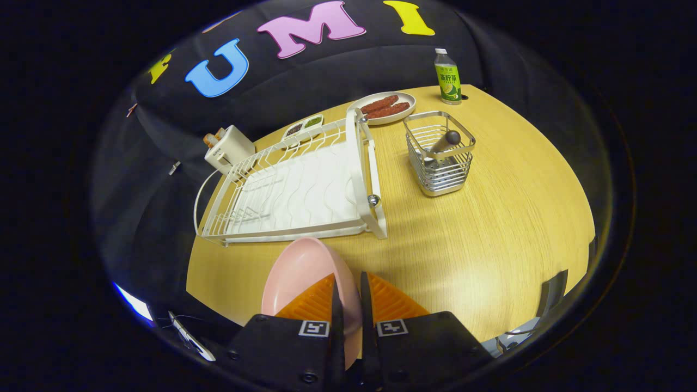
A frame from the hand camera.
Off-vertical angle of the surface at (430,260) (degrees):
90
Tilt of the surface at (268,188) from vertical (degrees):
85
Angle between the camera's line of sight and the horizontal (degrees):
47
